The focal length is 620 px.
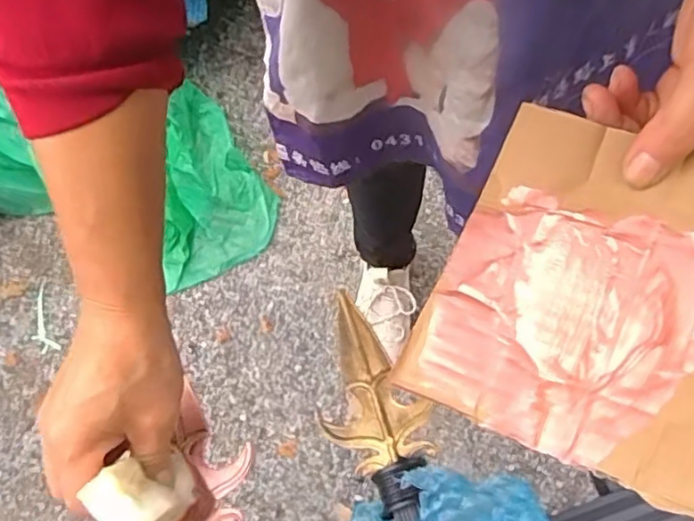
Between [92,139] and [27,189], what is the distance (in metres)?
0.987

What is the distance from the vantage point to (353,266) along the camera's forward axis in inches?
44.28

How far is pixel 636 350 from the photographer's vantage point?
26.4cm

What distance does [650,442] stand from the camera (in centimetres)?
24.3

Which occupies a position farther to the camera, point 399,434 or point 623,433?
point 399,434

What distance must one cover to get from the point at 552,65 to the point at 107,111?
268 millimetres

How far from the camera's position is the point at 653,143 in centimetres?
26.9

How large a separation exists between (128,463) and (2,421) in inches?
33.11

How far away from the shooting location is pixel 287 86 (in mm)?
538

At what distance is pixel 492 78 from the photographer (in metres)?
0.412

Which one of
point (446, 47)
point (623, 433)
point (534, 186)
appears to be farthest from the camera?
point (446, 47)

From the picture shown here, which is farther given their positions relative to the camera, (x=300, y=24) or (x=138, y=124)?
(x=300, y=24)

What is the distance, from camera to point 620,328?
270 mm

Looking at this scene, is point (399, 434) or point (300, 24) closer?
point (399, 434)

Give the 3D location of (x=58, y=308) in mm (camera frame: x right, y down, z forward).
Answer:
(-502, 90, 1147)

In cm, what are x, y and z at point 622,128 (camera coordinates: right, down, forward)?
(13.3, -6.3, 29.7)

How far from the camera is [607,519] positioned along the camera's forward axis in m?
0.356

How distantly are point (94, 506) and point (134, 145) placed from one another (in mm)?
189

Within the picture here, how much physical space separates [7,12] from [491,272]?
239mm

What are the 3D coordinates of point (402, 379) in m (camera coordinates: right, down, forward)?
(0.027, 0.056, 0.285)

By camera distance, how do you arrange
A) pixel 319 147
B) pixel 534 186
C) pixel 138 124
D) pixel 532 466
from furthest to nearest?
pixel 532 466, pixel 319 147, pixel 138 124, pixel 534 186

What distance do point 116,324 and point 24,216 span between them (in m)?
1.017

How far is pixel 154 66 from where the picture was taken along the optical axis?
332 millimetres
